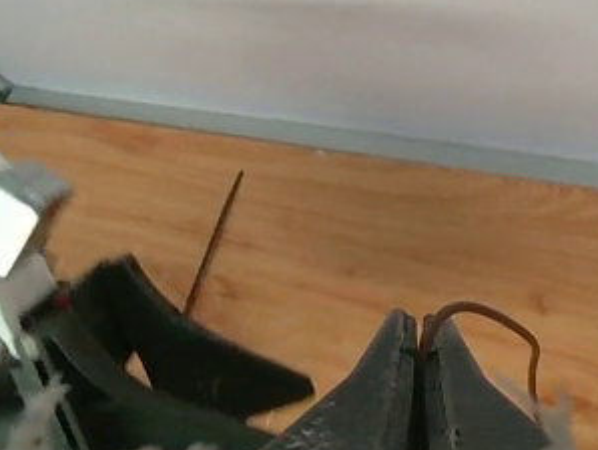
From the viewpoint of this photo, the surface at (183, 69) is 71 cm away.
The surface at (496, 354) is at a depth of 49 cm.
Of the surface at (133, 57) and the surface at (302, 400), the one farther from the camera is the surface at (133, 57).
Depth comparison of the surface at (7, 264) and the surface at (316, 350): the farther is the surface at (316, 350).
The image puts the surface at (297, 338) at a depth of 58 cm.
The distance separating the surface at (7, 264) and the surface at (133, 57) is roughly 44 cm.
